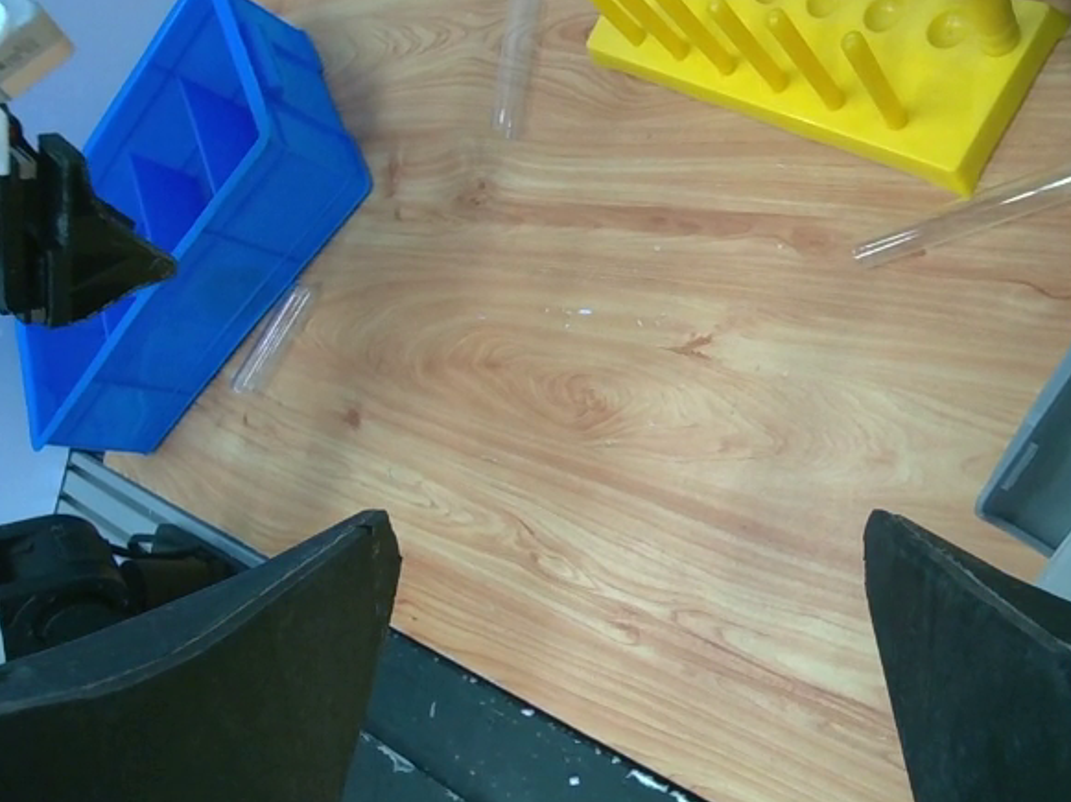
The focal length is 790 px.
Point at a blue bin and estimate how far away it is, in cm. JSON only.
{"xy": [135, 362], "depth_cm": 58.6}
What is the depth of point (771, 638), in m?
0.353
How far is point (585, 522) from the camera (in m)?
0.417
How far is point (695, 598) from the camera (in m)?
0.376
